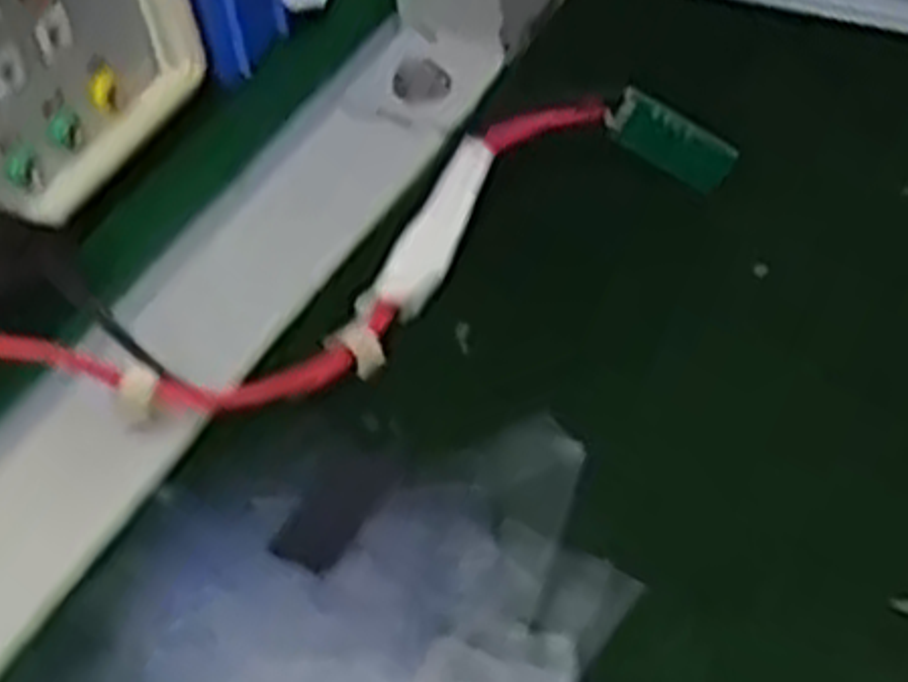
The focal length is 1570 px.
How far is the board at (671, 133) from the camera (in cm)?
46.0
